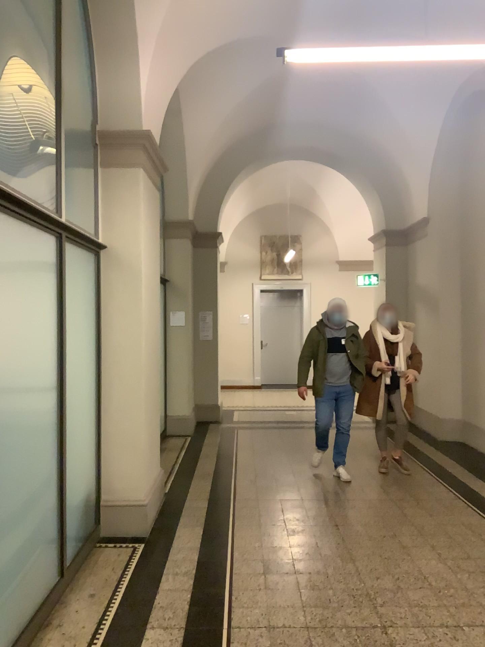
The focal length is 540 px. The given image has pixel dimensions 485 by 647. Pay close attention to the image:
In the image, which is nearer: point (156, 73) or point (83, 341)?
point (83, 341)

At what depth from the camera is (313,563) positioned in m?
3.51

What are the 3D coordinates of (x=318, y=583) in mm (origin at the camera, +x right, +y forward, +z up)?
(463, 3240, -1612)

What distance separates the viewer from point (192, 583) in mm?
3246

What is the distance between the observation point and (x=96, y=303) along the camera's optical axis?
13.6ft

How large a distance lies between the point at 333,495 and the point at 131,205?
120 inches

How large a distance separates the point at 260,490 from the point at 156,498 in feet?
3.39

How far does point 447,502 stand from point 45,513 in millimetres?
3365

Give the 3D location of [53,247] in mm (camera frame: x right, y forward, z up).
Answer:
(-1051, 2996, 383)

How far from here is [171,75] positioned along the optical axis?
4.78 m

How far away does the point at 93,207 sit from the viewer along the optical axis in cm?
403

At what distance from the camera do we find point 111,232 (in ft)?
13.5

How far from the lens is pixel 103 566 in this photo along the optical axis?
349cm

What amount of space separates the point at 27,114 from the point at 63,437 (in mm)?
1781

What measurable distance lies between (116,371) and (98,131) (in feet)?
6.00

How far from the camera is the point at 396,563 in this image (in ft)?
11.5

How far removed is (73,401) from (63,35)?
236 cm

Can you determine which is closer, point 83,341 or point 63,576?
point 63,576

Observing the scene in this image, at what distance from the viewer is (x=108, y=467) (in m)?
4.10

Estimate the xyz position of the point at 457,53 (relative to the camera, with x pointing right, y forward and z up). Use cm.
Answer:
(111, 277, 136)

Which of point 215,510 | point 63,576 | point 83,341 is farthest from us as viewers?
point 215,510

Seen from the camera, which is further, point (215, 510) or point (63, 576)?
point (215, 510)

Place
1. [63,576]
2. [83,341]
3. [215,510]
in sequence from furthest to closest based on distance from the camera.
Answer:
[215,510]
[83,341]
[63,576]
